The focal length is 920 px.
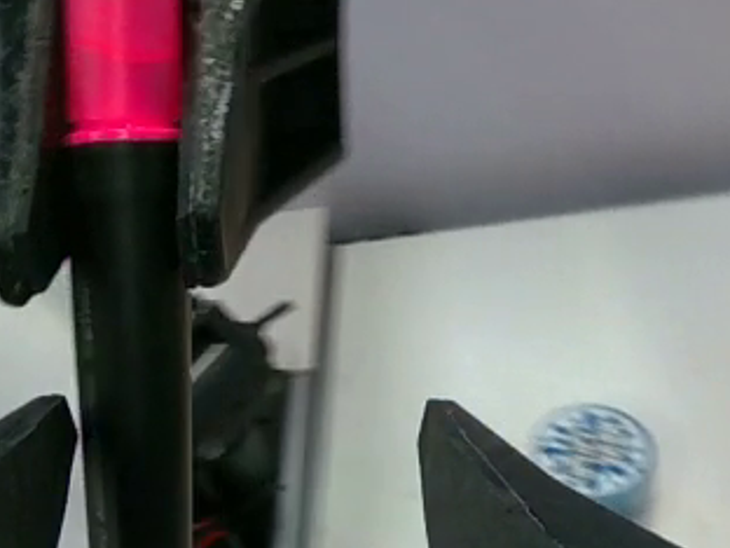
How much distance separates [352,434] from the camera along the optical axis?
2.077 feet

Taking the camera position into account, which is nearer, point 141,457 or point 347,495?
point 141,457

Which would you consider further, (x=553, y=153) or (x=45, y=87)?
(x=553, y=153)

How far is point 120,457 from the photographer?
0.456ft

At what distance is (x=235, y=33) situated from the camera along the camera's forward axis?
140 mm

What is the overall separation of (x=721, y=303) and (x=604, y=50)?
0.208 m

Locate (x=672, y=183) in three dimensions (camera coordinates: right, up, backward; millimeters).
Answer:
(254, 74, -793)

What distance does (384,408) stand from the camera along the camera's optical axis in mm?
647

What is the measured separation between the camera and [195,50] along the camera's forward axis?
0.138 meters

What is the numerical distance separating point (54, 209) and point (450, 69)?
62.3 centimetres

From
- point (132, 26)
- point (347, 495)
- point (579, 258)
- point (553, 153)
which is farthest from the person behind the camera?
point (553, 153)

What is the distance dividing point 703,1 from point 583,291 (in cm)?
22.6

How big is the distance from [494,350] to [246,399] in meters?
0.219

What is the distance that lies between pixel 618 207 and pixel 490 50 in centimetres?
16.5

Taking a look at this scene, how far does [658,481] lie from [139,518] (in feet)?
1.580

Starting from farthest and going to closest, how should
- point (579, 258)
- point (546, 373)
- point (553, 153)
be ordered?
1. point (553, 153)
2. point (579, 258)
3. point (546, 373)

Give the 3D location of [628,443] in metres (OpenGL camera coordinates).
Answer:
(0.140, -0.091, -0.505)

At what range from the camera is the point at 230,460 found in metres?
0.558

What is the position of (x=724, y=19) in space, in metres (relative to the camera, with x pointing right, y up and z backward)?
(0.261, 0.185, -0.702)

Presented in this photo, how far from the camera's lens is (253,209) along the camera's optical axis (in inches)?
6.04

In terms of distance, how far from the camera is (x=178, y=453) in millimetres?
144

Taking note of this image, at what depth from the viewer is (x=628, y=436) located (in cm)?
50.8
